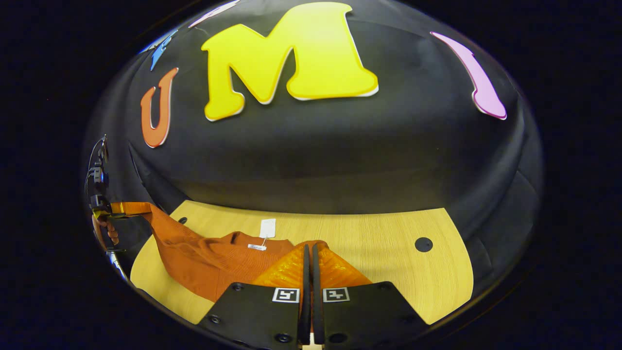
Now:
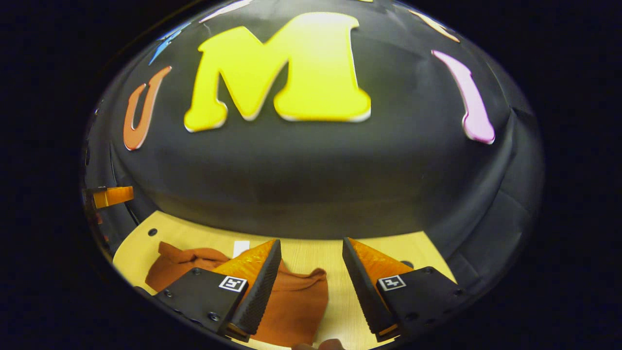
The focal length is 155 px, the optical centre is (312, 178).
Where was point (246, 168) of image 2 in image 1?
[268, 149]
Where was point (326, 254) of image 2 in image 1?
[348, 229]
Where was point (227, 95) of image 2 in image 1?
[241, 85]
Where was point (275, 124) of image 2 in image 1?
[290, 105]
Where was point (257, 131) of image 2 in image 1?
[274, 113]
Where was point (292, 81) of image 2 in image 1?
[300, 67]
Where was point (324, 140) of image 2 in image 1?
[338, 116]
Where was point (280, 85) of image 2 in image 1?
[290, 71]
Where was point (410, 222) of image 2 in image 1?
[431, 198]
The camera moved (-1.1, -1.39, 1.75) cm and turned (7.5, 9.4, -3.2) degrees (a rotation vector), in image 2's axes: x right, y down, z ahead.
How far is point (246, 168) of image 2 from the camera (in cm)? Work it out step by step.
Same point in image 1: (268, 149)
Lens distortion: small
Corrected for the turn = (268, 149) rotated by (-7.5, -9.4, 3.2) degrees = (241, 165)
Shift in x = 241 - 246 = -5 px, too small to triangulate
Estimated depth ≈ 26.5 cm
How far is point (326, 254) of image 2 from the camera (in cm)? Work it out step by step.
Same point in image 1: (348, 229)
Lens distortion: too large to triangulate
Estimated depth ≈ 36.5 cm
